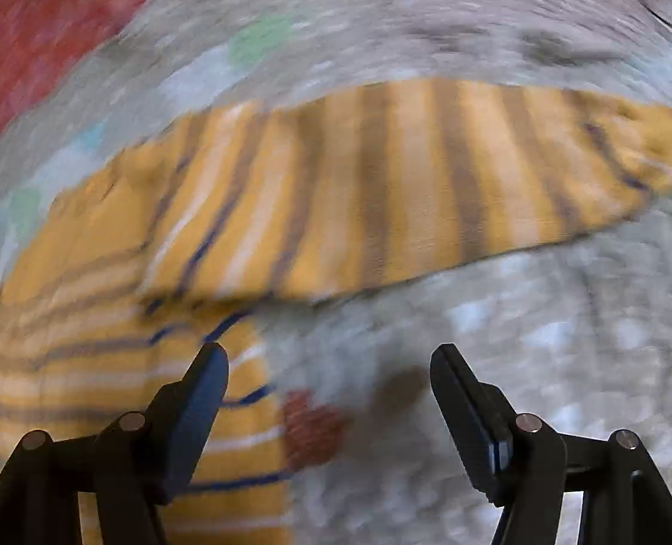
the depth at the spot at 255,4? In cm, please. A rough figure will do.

I'd estimate 29 cm.

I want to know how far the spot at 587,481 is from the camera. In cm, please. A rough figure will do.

6 cm, roughly.

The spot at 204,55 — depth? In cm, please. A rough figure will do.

That's 32 cm.

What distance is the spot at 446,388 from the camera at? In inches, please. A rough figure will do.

Around 4 in.

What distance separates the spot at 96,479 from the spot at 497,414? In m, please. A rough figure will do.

They're about 0.09 m apart.

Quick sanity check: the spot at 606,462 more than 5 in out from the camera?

nope

